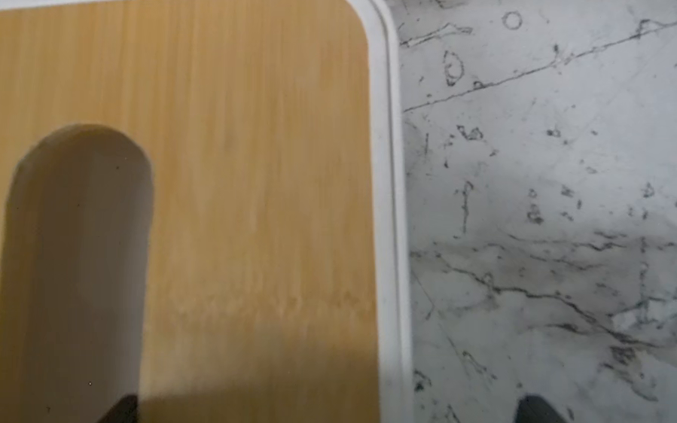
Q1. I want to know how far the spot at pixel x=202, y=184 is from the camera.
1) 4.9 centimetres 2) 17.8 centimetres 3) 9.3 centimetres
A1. 3)

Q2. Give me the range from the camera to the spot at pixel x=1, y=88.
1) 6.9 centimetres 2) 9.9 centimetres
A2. 2)

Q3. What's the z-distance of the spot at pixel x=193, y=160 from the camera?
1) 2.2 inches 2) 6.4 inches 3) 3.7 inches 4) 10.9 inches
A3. 3)

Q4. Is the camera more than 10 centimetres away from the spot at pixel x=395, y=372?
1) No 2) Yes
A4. 1)

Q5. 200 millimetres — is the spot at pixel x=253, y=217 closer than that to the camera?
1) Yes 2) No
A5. 1)

